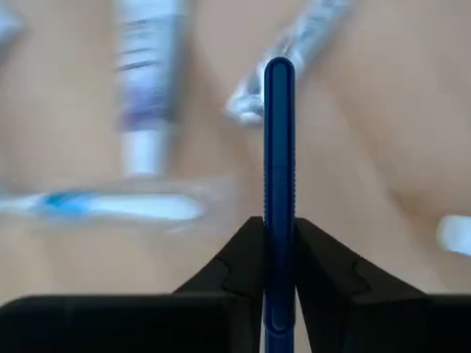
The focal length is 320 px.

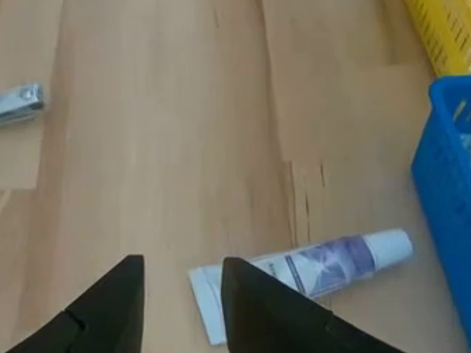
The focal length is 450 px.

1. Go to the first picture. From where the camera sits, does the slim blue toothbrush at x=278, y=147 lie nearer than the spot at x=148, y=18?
yes
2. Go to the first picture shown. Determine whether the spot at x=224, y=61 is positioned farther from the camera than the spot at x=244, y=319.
yes
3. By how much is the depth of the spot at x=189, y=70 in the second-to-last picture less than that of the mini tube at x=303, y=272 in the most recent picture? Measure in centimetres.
4.2 cm
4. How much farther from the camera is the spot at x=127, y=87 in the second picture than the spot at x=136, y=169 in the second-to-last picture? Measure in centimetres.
11.9 cm
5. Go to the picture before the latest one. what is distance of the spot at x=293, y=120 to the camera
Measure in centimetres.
9.5 cm
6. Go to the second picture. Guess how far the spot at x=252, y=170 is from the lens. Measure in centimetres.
25.7 cm
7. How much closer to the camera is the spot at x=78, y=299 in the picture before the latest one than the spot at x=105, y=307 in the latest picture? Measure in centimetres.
3.4 cm
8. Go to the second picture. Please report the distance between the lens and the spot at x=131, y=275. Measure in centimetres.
8.8 cm
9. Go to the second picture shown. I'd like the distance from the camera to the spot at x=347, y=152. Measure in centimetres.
26.8 cm
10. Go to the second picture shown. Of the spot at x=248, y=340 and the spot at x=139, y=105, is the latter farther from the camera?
yes
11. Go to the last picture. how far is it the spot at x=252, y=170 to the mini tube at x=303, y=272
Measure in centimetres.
6.8 cm
